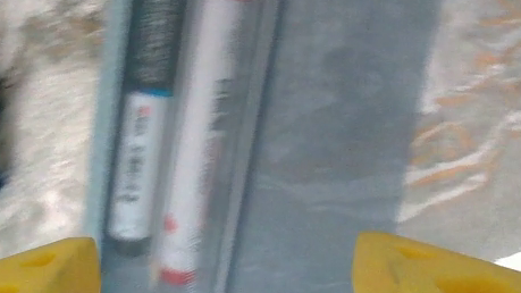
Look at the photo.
**How far left or right, up or down, and forward or back must the fingertips move to reach the dark pen @ (153,42)?
a: left 27 millimetres, up 14 millimetres, forward 92 millimetres b: right 27 millimetres, up 14 millimetres, forward 92 millimetres**
a: left 27 millimetres, up 14 millimetres, forward 92 millimetres

**Approach-axis distance from fingertips to the thin grey pencil @ (258,99), please.
a: 29 millimetres b: 75 millimetres c: 47 millimetres**
b: 75 millimetres

**Tell me the gap between the fingertips and the red-and-white marker @ (219,42).
a: 299 millimetres b: 549 millimetres c: 89 millimetres d: 163 millimetres**
c: 89 millimetres

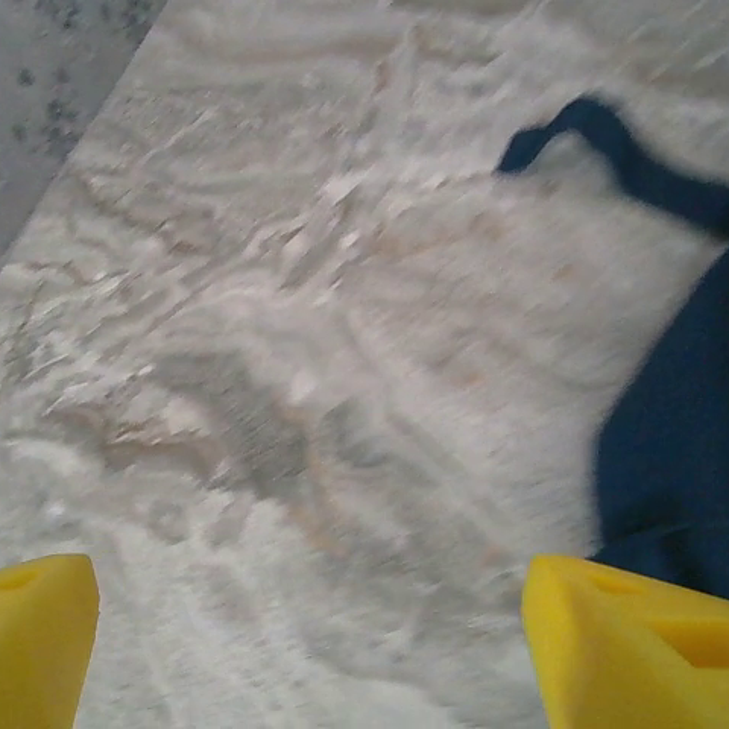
**How far left or right, up or down, and forward or back must the fingertips move to reach the thin blue strap @ (612,145)?
a: left 142 millimetres, down 43 millimetres, forward 220 millimetres b: left 142 millimetres, up 43 millimetres, forward 220 millimetres c: right 142 millimetres, up 43 millimetres, forward 220 millimetres d: right 142 millimetres, down 43 millimetres, forward 220 millimetres**
c: right 142 millimetres, up 43 millimetres, forward 220 millimetres

